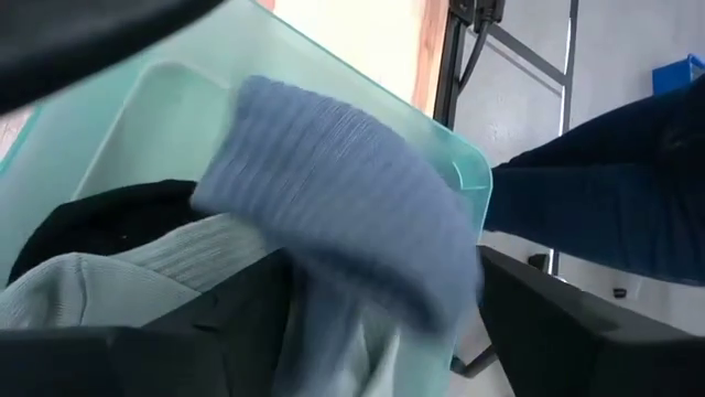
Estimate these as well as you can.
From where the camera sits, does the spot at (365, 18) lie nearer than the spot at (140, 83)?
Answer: No
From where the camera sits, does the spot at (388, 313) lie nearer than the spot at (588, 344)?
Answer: No
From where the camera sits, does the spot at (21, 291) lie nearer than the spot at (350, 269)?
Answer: No
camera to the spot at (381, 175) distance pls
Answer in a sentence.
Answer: The distance between the lens and the spot at (381, 175) is 8.8 cm.
